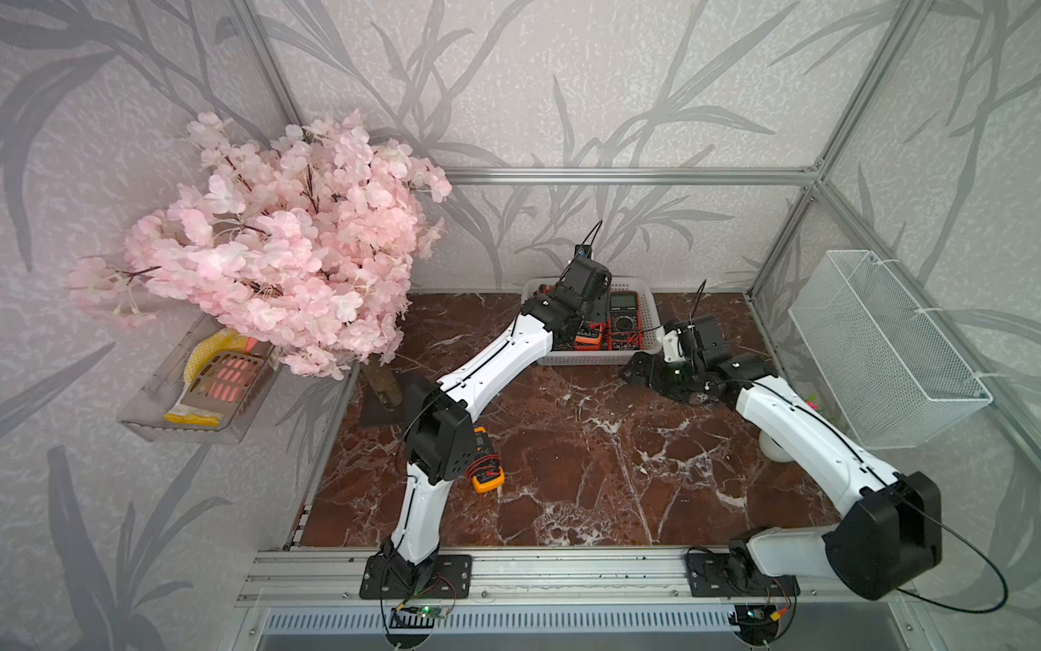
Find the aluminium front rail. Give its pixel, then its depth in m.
(583, 574), 0.767 m
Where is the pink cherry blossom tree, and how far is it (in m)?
(307, 240), 0.466 m
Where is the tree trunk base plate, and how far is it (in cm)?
(386, 381), 90.6 cm
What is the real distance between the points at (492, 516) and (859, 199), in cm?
104.1
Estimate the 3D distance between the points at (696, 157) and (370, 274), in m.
0.800
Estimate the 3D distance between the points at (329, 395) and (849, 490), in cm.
107.8
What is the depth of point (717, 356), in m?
0.634
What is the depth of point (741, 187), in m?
1.014
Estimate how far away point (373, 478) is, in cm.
87.5
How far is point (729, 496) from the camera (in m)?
0.850
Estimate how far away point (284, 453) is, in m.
0.864
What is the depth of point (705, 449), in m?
0.917
